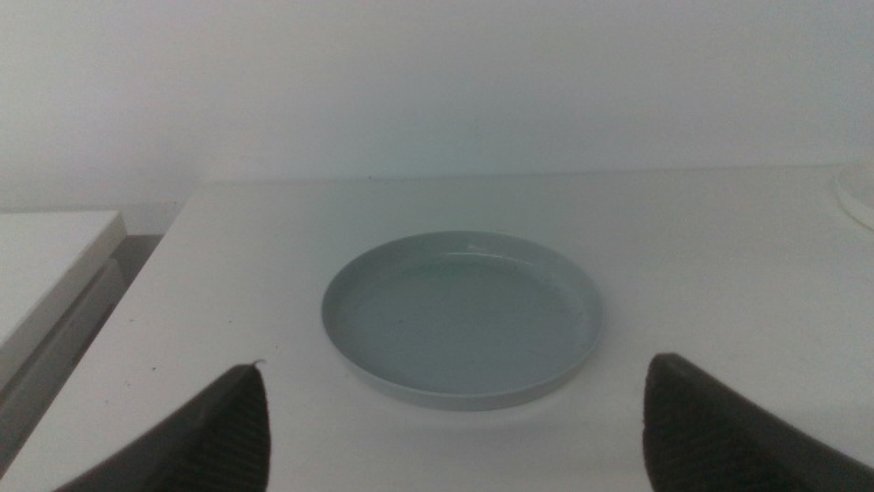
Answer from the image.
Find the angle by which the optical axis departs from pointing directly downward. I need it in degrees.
60
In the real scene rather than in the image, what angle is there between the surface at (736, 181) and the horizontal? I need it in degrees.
0
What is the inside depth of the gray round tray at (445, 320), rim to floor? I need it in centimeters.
1.5
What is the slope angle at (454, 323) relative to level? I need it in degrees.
1
